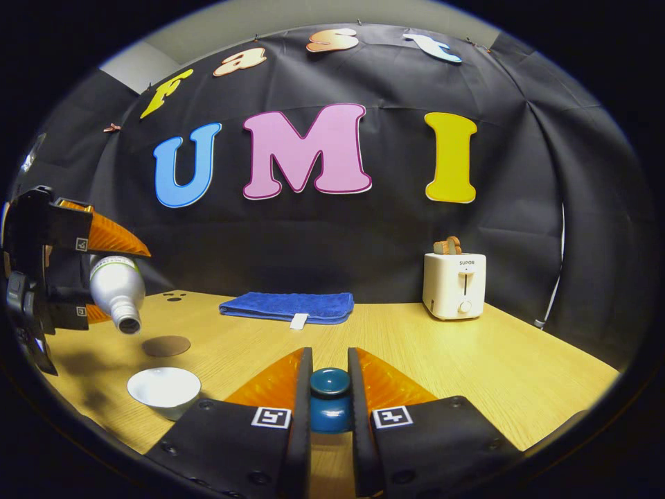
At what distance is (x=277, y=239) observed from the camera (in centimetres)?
67.8

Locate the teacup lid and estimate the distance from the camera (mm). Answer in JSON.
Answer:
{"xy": [330, 400], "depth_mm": 88}

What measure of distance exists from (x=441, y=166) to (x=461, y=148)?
99 mm

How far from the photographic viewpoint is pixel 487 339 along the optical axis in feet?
1.032

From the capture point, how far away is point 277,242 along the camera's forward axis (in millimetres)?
681

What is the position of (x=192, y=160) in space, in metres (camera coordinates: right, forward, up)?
(-0.498, 0.627, 0.368)

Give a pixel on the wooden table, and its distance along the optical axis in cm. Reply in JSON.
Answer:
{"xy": [452, 353], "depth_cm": 29.4}

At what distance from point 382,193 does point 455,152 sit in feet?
0.886

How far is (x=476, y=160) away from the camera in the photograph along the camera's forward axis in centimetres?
50.8

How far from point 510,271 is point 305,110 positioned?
85.1cm

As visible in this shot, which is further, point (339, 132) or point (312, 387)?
point (339, 132)

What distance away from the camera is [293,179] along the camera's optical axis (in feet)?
2.043

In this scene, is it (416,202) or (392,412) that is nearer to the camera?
(392,412)

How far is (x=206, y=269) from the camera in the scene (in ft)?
2.399

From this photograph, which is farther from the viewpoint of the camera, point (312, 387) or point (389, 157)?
point (389, 157)

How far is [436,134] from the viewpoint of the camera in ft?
1.679

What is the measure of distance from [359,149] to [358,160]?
0.039m

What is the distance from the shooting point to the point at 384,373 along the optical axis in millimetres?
100

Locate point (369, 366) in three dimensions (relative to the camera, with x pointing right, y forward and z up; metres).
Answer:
(0.021, 0.110, -0.076)
